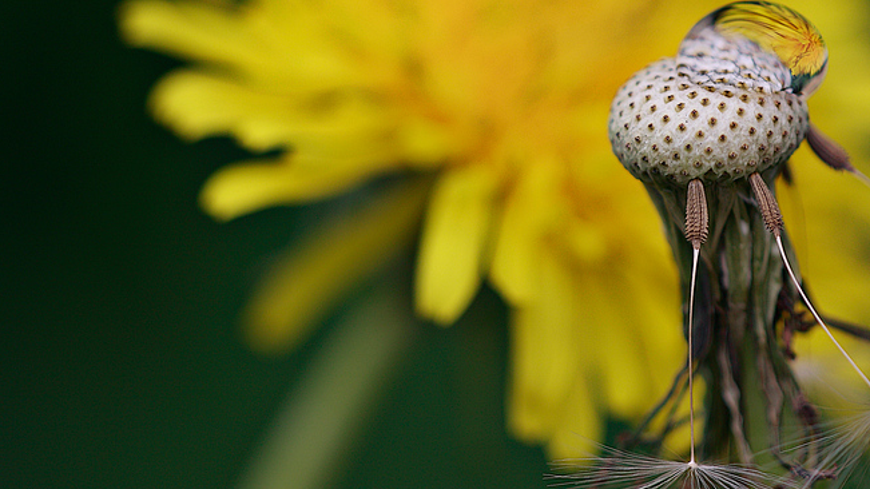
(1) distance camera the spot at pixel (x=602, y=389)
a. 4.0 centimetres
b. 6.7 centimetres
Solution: b
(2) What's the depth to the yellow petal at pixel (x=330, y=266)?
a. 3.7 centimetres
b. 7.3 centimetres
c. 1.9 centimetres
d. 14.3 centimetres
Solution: b
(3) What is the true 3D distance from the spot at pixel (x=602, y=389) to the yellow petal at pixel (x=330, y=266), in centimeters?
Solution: 1.5 centimetres
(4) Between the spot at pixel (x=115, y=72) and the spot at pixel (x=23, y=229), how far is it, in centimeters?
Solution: 1.2 centimetres
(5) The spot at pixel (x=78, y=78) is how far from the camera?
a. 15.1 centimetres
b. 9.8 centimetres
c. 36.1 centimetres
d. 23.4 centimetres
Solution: b
